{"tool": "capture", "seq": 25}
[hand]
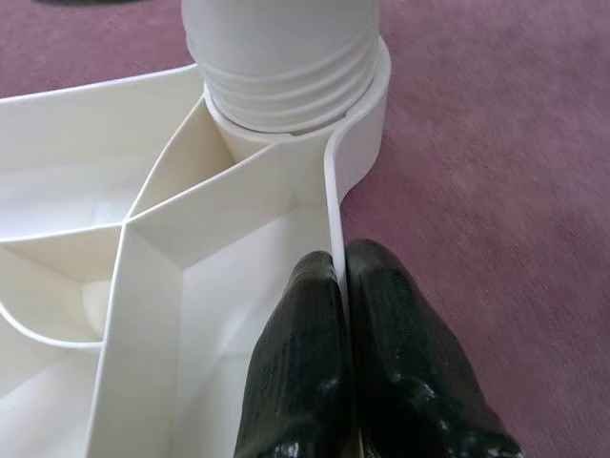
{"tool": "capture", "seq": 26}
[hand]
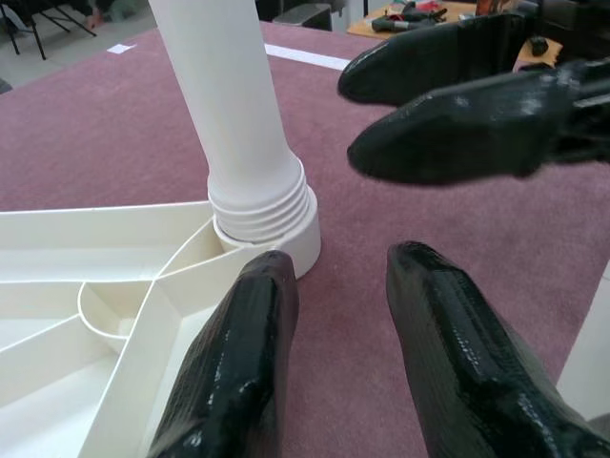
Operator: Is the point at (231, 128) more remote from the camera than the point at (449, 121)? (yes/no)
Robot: yes
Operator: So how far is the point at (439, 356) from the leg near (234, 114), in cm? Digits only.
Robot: 12.8
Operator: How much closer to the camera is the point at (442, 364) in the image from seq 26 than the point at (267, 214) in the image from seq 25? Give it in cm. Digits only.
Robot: 9.1
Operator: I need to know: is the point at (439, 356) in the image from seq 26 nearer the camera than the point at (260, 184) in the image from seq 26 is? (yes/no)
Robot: yes
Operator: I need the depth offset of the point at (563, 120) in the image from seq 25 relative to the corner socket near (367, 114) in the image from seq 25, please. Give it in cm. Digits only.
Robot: 3.1
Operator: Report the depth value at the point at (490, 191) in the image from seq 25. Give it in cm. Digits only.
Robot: 14.3
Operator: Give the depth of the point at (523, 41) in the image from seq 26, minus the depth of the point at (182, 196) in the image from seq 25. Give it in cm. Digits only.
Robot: 2.8
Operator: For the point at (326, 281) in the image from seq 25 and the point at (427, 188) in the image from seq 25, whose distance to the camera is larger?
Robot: point at (427, 188) in the image from seq 25
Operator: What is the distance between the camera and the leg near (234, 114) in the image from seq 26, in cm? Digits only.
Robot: 15.8
